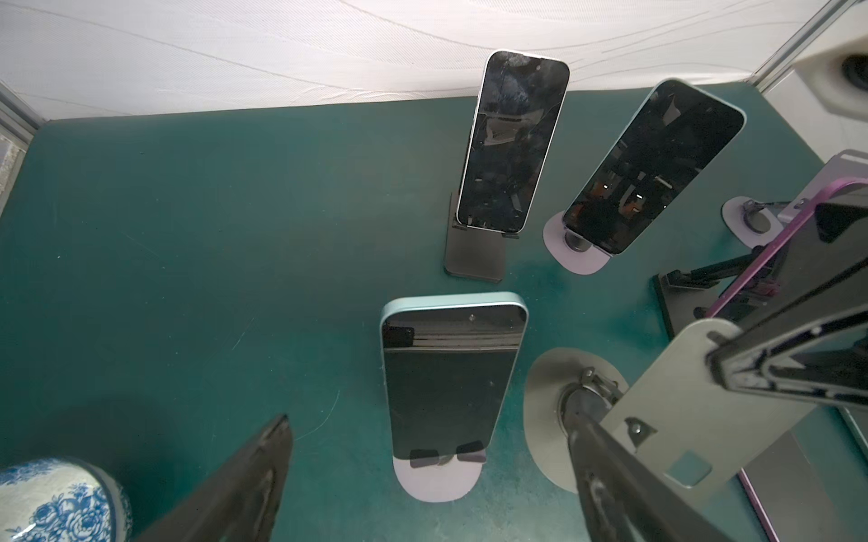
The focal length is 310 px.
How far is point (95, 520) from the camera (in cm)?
22.9
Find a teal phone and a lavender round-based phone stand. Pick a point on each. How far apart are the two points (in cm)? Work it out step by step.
Teal phone: at (450, 339), depth ≈ 14.8 cm
Lavender round-based phone stand: at (586, 262), depth ≈ 37.5 cm
Difference in the image plane ≈ 18.6 cm
Depth difference = 37.5 − 14.8 = 22.7 cm
Total distance = √(difference in the image plane² + depth difference²) = √(18.6² + 22.7²) = 29.3 cm
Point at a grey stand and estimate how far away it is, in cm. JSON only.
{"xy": [474, 258], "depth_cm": 35.8}
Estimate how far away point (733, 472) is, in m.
0.134
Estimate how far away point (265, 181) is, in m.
0.388
